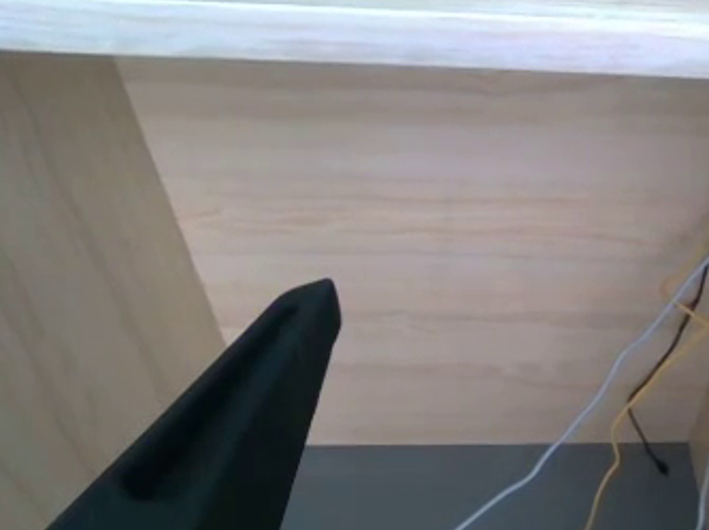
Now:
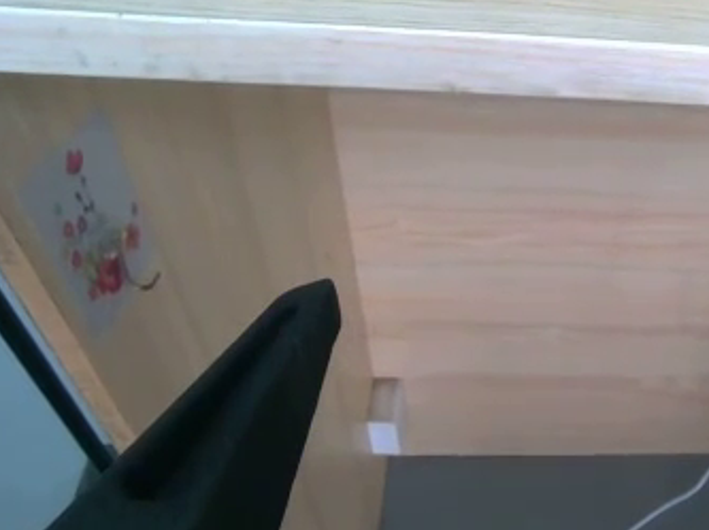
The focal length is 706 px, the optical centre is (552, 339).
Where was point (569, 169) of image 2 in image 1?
[378, 154]
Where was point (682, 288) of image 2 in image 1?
[522, 274]
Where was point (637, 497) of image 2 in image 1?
[510, 484]
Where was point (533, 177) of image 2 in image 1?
[344, 163]
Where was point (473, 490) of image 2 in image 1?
[346, 476]
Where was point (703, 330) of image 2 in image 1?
[554, 317]
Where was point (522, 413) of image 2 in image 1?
[391, 400]
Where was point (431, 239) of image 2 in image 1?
[256, 225]
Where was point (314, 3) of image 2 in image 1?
out of view
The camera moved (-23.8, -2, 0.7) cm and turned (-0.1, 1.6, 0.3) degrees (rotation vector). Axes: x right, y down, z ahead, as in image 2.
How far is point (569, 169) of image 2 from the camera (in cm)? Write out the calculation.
Same point in image 1: (378, 154)
Lens distortion: small
With the camera's turn undone = (378, 154) rotated by (0.1, -1.6, -0.3) degrees = (356, 152)
Shift in x = 356 - 569 = -213 px
Pixels from centre = 356 - 552 = -196 px
Depth = (focal length * move right - pixels from centre * move ahead) / shift = (706 * (-23.8) - (-196) * 0.7) / (-213) = (-16802.8 - (-137.2)) / (-213) = -16665.6 / (-213) = 78.2 cm
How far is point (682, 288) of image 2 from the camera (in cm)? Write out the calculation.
Same point in image 1: (522, 274)
Lens distortion: small
With the camera's turn undone = (522, 274) rotated by (0.1, -1.6, -0.3) degrees = (502, 273)
Shift in x = 502 - 682 = -180 px
Pixels from centre = 502 - 552 = -50 px
Depth = (focal length * move right - pixels from centre * move ahead) / shift = (706 * (-23.8) - (-50) * 0.7) / (-180) = (-16802.8 - (-35)) / (-180) = -16767.8 / (-180) = 93.2 cm
